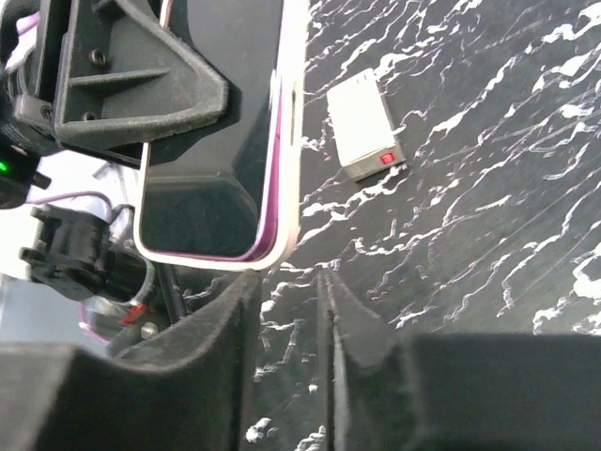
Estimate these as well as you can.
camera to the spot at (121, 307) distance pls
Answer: 0.517 m.
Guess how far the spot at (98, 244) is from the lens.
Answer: 0.440 m.
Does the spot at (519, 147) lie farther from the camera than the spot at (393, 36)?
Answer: No.
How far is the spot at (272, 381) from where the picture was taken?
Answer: 0.373 m.
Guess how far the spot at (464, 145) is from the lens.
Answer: 0.371 m.
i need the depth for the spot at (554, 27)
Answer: 0.372 m.
